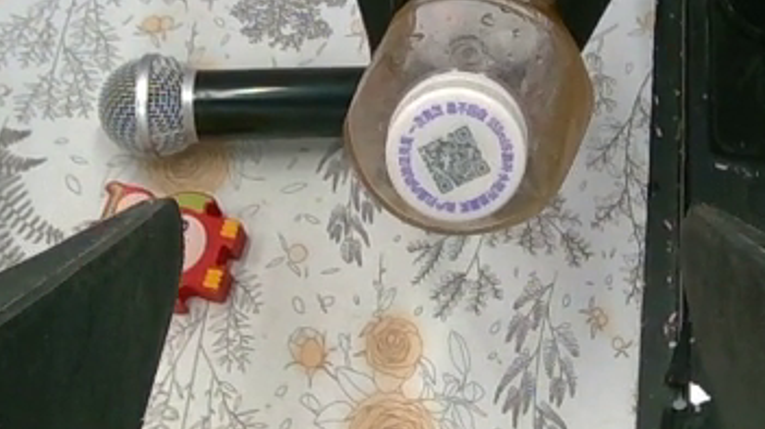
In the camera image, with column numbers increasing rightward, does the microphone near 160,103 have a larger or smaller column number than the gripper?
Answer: Smaller.
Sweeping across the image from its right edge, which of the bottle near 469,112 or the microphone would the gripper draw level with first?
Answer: The bottle.
